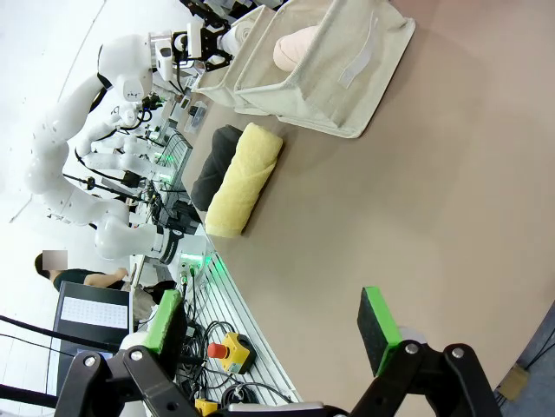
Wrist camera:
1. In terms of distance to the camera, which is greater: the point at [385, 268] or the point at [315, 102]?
the point at [315, 102]
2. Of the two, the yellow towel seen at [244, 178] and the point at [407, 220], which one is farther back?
the yellow towel seen at [244, 178]
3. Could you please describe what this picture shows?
A robot's gripper is held over a brown tabletop with rolled towels and fabric bins on it, while white robot arms and a person can be seen in the background.
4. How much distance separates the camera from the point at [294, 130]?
~57.0 centimeters
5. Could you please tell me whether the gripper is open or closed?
The gripper is open.
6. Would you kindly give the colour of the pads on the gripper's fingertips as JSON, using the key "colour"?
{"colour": "green"}
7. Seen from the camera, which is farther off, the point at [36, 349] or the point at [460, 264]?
the point at [36, 349]
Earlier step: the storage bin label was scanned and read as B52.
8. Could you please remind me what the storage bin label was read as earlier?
The storage bin label was read as B52.
